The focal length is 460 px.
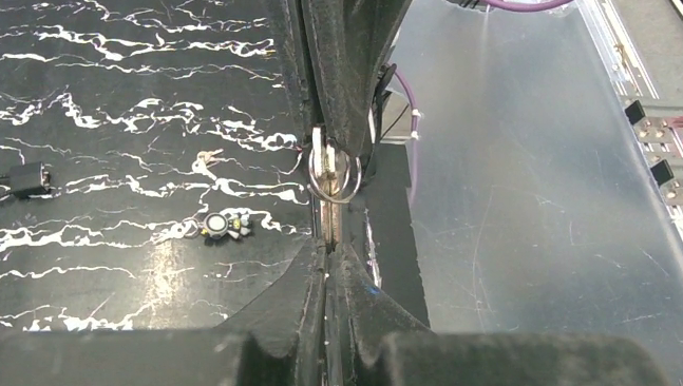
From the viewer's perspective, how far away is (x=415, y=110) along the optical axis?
643mm

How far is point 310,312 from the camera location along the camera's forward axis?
8.9 centimetres

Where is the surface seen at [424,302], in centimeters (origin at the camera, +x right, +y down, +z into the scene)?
(9.4, 12.3, 51.6)

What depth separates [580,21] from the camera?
0.813 meters

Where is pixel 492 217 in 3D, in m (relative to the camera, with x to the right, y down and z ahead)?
(0.193, 0.032, 0.585)

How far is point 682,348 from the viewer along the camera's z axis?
550 millimetres

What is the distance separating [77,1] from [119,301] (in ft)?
1.425

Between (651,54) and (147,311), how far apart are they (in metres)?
2.412

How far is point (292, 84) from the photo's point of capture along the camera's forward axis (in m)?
0.126

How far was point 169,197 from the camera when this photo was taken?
518 mm

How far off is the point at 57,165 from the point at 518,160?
1.914ft

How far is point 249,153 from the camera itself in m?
0.563

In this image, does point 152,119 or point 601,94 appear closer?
point 152,119

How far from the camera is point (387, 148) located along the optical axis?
60.6 centimetres

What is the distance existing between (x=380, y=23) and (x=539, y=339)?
0.127 metres

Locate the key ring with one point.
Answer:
(334, 176)

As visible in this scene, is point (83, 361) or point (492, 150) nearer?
point (83, 361)

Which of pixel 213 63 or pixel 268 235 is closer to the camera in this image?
pixel 268 235

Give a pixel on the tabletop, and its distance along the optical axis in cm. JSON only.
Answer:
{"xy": [108, 97], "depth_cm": 56.3}
